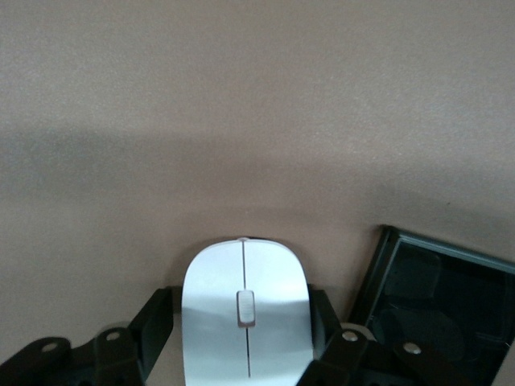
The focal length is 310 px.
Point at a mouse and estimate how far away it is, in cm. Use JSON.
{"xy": [245, 310], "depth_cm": 13.2}
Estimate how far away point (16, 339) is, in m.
0.146
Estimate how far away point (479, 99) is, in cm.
13.8
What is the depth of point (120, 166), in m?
0.136
